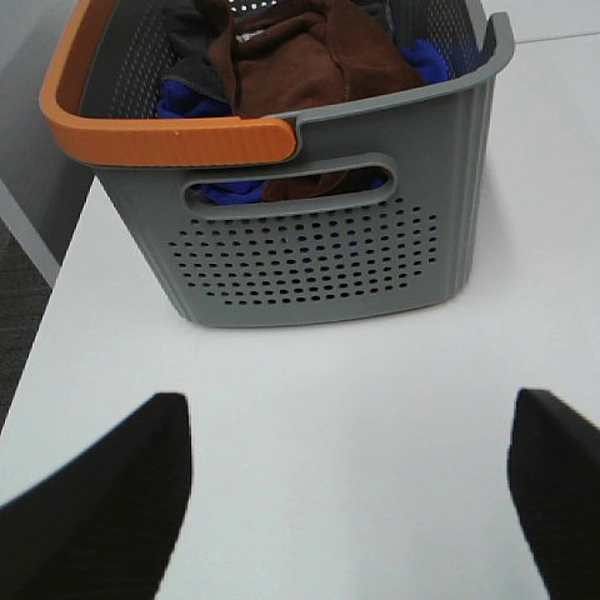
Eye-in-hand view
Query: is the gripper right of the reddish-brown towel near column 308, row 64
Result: yep
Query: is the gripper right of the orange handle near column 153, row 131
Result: yep
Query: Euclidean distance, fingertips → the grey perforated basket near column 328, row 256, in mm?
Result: About 280 mm from the grey perforated basket near column 328, row 256.
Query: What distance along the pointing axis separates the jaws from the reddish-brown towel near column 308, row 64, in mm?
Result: Something like 398 mm.
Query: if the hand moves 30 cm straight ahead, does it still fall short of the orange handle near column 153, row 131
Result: nope
